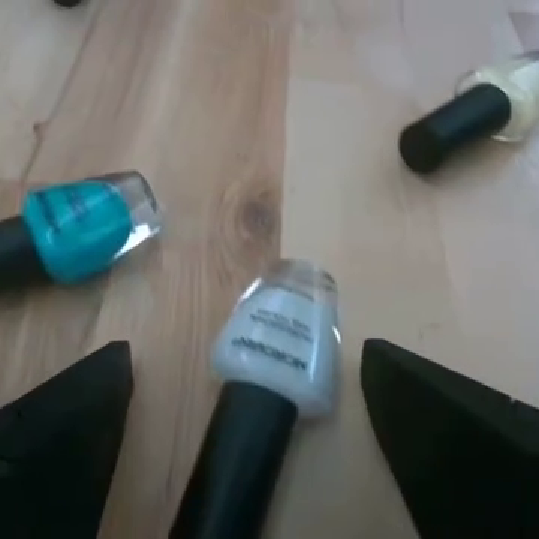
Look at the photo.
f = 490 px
If a robot misplaced the pale yellow bottle seen at [503, 92] onto the teal bottle seen at [77, 232]'s location, which direction in the image fixes it, right or left?
A. left
B. right
Answer: B.
To crop away whatever lies beyond the pale yellow bottle seen at [503, 92], on the side opposite the teal bottle seen at [77, 232], which edge of the image would you trim, left or right?
A. right
B. left
Answer: A.
